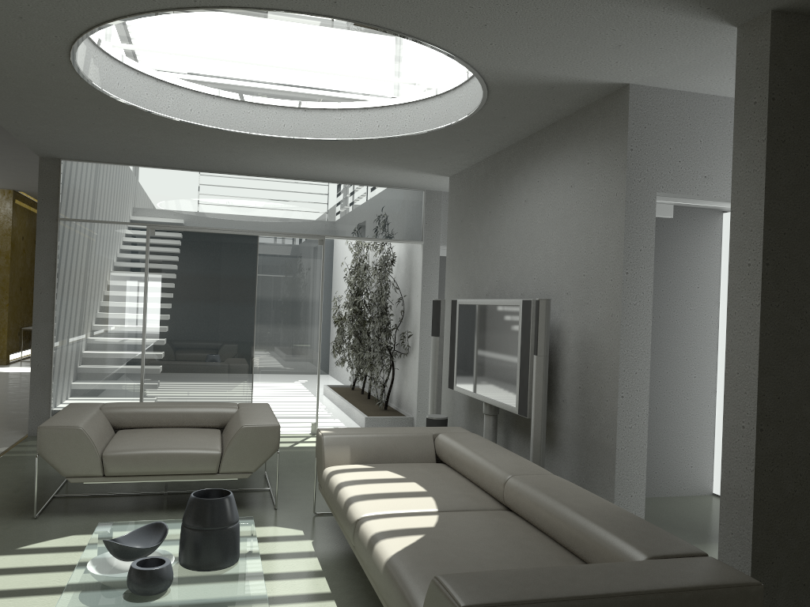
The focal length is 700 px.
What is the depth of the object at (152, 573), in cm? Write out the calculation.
Edge pixels: (127, 577), (173, 577)
Actual size ~ 18.8 cm
Size in the image = 173 - 127 = 46 px
Distance = focal length * actual size / size in the image = 700 * 18.8 / 46 = 286.1 cm
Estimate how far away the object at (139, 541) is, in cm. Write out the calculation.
Edge pixels: (108, 551), (168, 529)
Actual size ~ 28.9 cm
Size in the image = sqrt((168 - 108)**2 + (551 - 529)**2) = 64 px
Distance = focal length * actual size / size in the image = 700 * 28.9 / 64 = 316.1 cm
